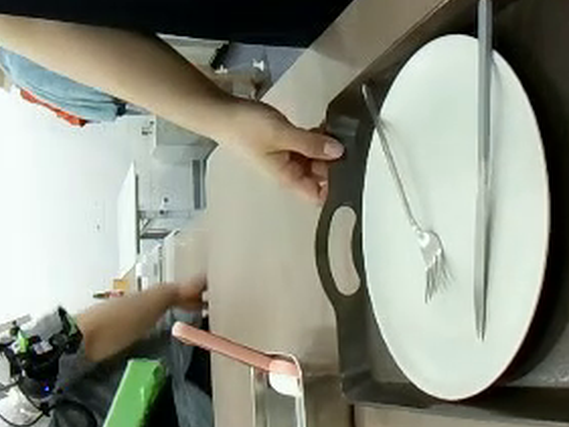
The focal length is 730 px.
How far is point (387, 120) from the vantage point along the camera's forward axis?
0.60 meters

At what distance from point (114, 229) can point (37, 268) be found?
1.986ft

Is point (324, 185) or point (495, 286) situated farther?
point (324, 185)

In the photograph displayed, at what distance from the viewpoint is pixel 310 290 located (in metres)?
0.84

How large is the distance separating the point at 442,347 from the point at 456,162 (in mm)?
133

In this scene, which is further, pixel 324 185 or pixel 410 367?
pixel 324 185

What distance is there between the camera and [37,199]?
16.011 feet

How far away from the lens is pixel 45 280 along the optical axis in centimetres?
482.9

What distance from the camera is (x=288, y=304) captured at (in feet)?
2.99

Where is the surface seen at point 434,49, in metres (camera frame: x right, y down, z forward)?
(0.108, -0.121, 0.520)

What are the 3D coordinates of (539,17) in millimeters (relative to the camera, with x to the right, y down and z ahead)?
(160, -126, 435)

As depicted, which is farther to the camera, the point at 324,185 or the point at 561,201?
the point at 324,185

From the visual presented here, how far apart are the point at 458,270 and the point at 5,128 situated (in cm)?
487.4

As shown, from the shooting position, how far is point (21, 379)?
1.22 meters

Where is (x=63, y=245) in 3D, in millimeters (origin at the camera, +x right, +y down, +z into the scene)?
(-1524, 228, 4900)

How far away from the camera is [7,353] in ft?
4.03

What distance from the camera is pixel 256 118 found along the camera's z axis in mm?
712

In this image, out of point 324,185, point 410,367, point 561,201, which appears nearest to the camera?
point 561,201

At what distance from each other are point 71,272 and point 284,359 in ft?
14.45

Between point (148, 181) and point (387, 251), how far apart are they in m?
3.97

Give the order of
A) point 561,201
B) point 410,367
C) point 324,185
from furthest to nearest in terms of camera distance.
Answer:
point 324,185 → point 410,367 → point 561,201

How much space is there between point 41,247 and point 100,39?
4.40 metres

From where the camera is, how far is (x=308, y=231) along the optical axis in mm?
842
